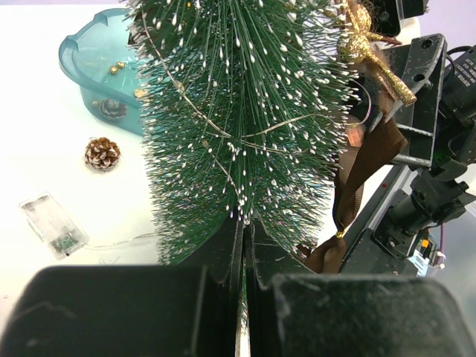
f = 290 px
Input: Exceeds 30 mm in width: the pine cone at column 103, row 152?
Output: yes
